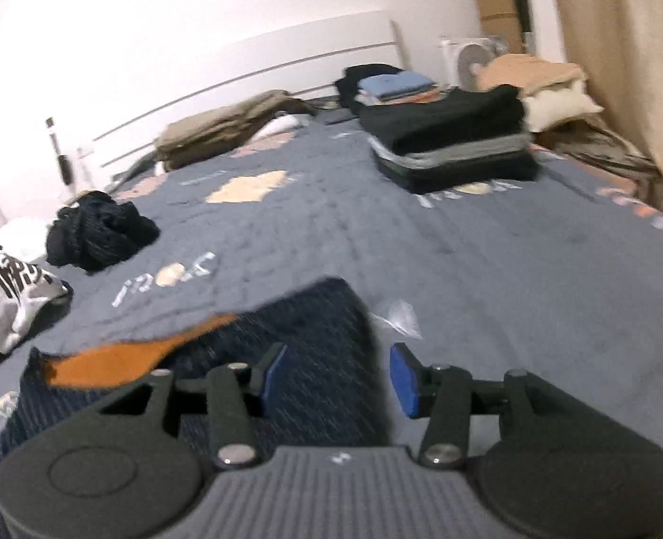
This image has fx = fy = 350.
Operator: In this picture, how far from the camera is the surface at (618, 300)?
a) 269 mm
b) 174 mm
Robot: a
Operator: What is the direct line distance between the surface at (442, 104) and the surface at (220, 411)?
a) 325 mm
b) 152 mm
c) 71 mm
d) 693 mm
Robot: d
Operator: In this picture, how far from the camera is the surface at (208, 287)?
a) 78 mm
b) 145 mm
c) 271 mm
d) 505 mm
Robot: d
Operator: camera to the surface at (131, 367) distance pls
a) 80 mm
b) 356 mm
c) 38 mm
d) 168 mm
Robot: b
Operator: In this picture, how far from the camera is the surface at (593, 514)?
a) 21 mm
b) 32 mm
Robot: b
